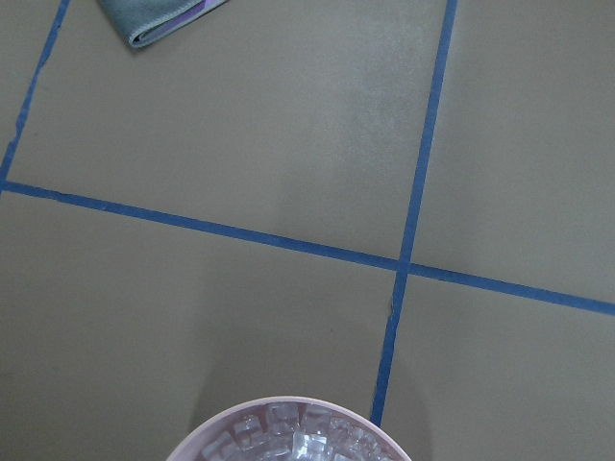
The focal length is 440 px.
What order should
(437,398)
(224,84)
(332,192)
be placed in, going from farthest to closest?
(224,84) → (332,192) → (437,398)

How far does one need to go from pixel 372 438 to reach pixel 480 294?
15.7 cm

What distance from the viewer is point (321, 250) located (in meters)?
0.408

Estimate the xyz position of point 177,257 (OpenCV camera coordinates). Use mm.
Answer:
(-123, 27, 415)

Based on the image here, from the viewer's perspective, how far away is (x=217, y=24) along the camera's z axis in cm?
45.8

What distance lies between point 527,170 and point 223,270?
0.295 meters

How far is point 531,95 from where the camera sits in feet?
1.387

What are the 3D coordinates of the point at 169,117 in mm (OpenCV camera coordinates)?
(-138, -111, 442)

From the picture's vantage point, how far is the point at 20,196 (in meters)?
0.436

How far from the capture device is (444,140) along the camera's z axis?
1.378 ft

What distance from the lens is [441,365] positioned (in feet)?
1.257

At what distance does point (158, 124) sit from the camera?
0.441m

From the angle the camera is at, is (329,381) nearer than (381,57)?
Yes

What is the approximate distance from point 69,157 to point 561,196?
471mm

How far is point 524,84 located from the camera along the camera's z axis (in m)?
0.425

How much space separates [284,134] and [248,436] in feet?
0.877

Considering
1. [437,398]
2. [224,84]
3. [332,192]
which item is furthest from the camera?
[224,84]

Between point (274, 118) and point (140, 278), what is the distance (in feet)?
0.649

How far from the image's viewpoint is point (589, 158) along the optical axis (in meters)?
0.408

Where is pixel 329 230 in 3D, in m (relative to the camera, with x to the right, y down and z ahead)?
(0.019, 0.002, 0.411)

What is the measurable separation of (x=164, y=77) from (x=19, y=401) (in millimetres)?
335

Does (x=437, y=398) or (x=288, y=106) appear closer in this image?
(x=437, y=398)
